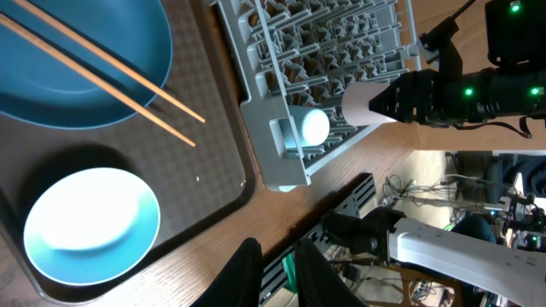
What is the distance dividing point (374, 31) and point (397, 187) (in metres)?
2.13

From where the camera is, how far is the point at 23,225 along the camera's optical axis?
28.0 cm

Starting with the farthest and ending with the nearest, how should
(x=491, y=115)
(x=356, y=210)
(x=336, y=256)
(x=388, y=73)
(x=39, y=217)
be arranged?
(x=388, y=73)
(x=356, y=210)
(x=336, y=256)
(x=491, y=115)
(x=39, y=217)

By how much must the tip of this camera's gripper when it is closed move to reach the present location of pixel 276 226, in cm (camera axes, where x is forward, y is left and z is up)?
(42.1, -0.4, -10.1)

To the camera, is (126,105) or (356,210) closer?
(126,105)

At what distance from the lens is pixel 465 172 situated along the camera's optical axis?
309.3 cm

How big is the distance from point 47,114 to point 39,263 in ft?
0.47

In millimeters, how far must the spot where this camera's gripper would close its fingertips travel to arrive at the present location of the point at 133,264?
276

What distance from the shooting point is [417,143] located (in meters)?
0.93

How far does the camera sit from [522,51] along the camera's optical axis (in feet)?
0.89

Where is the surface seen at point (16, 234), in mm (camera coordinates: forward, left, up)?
(277, 261, -81)

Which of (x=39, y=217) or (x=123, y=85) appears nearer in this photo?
(x=39, y=217)

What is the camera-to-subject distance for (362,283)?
2.28 metres

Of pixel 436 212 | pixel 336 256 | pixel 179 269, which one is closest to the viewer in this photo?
pixel 179 269

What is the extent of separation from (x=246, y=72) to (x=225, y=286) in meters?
0.38

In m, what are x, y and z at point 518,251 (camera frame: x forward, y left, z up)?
(0.367, -0.325, -0.130)

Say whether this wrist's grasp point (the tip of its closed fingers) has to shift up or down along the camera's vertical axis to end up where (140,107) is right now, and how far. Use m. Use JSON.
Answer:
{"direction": "up", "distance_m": 0.085}

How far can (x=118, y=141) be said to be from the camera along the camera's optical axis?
33.6cm

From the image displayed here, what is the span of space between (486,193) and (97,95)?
135.49 inches

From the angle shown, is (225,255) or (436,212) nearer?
(225,255)

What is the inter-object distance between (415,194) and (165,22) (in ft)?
9.21

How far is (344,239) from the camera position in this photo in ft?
1.74

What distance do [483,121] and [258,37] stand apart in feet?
0.99

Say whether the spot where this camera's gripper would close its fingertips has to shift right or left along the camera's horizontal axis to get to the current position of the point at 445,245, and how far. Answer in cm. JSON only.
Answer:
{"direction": "right", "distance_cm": 25.1}

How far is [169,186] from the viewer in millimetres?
378

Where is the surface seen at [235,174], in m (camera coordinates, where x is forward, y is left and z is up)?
(0.450, 0.063, -0.033)

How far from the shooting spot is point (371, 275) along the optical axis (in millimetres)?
2232
